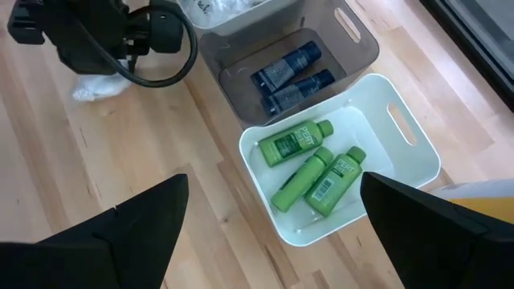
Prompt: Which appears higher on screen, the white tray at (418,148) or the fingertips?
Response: The white tray at (418,148).

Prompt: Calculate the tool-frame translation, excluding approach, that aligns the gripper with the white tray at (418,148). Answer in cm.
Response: Right by 17.8 cm, down by 5.7 cm.

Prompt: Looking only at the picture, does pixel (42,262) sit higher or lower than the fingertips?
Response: Lower.

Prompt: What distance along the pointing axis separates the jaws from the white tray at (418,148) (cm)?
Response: 18.6 cm.

